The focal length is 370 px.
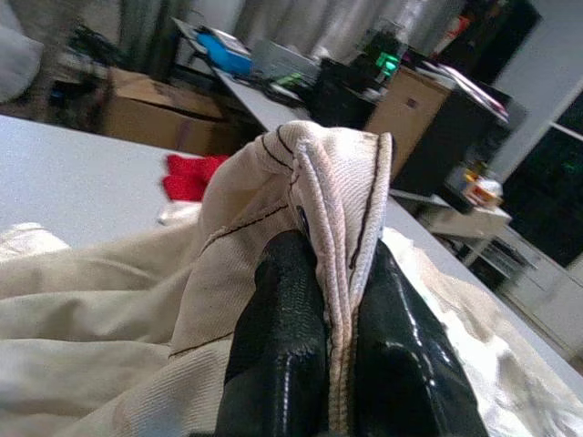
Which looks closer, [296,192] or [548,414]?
[296,192]

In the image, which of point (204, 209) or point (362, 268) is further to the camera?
point (204, 209)

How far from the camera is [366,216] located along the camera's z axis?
7.3 cm

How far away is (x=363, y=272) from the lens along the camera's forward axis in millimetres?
66

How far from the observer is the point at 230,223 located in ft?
0.407

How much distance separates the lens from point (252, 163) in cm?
11.6

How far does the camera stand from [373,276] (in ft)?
0.222

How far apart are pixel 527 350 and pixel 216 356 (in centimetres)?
72.7

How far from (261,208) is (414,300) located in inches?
2.48

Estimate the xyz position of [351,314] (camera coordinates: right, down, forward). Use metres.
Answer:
(0.010, 0.016, 0.063)

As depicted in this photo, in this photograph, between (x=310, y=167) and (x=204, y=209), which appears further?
(x=204, y=209)

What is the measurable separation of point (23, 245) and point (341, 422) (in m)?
0.431

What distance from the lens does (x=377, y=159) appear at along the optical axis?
0.281ft

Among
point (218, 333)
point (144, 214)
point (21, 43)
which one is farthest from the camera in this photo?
point (21, 43)

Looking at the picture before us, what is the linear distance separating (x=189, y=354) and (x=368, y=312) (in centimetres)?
5.8

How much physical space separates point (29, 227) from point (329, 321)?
45.8 cm

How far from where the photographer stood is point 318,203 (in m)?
0.070

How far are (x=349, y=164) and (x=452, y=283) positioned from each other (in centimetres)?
72.4

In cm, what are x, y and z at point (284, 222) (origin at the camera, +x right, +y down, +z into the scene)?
(-0.3, 0.1, 10.8)

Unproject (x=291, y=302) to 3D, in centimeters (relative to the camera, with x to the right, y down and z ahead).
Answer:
(0.0, 1.4, 6.1)

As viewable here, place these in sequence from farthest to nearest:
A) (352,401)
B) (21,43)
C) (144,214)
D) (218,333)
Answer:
(21,43)
(144,214)
(218,333)
(352,401)

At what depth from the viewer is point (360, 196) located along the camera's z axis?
0.076m

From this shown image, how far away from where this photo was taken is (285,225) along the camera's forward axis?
4.22 inches
